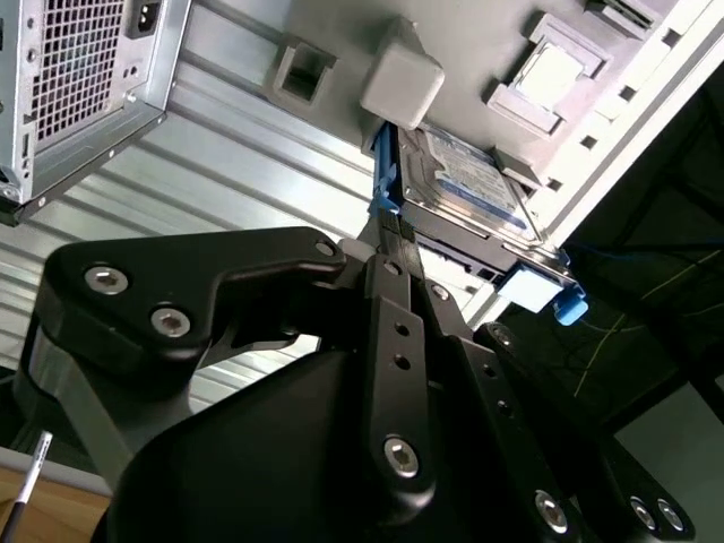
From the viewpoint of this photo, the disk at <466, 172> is 270mm away.
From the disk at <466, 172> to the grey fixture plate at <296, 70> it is 131mm.
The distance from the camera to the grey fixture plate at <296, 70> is 295mm.
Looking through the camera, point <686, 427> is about 1486mm away.
